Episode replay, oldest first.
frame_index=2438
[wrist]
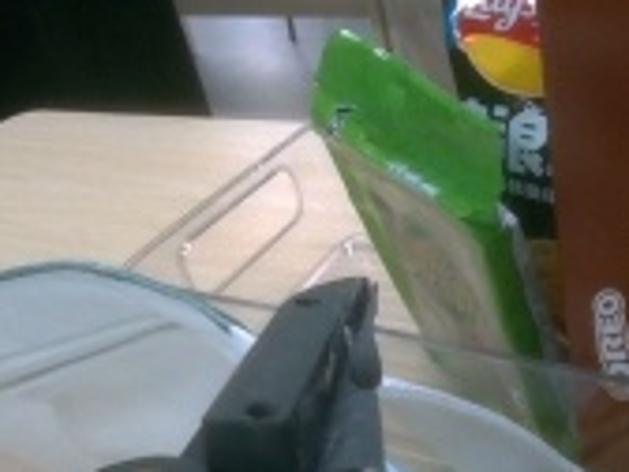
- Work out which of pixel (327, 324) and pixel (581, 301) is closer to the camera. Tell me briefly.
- Pixel (327, 324) is closest.
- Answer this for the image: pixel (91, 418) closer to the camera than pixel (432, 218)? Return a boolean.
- False
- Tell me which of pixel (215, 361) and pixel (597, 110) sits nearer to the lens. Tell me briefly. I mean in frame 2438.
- I'd say pixel (597, 110).
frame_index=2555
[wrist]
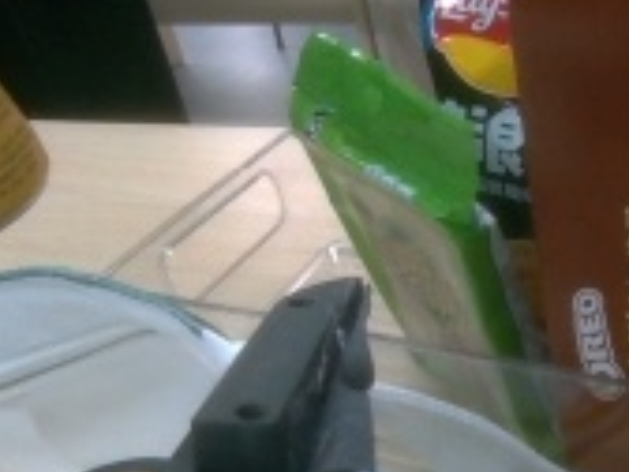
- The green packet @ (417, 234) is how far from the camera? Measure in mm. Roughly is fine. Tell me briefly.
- The depth is 241 millimetres.
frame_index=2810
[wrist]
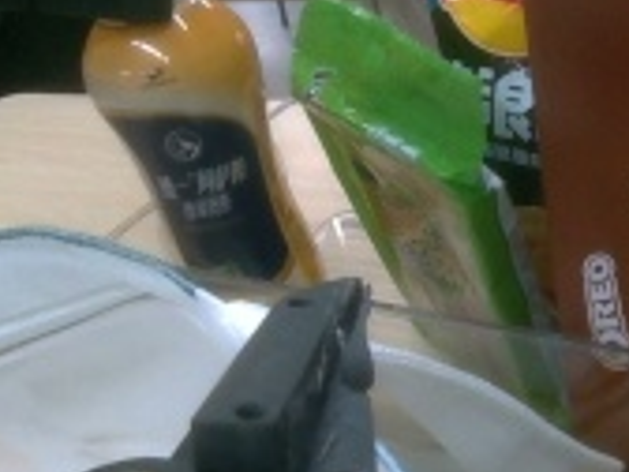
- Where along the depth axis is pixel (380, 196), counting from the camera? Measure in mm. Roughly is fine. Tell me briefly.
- I'd estimate 267 millimetres.
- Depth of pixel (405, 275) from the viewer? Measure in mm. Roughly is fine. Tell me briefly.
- It's 288 millimetres away.
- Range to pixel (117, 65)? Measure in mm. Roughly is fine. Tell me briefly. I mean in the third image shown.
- It's roughly 288 millimetres from the lens.
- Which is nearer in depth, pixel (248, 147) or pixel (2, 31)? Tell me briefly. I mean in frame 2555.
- Pixel (248, 147) is nearer the lens.
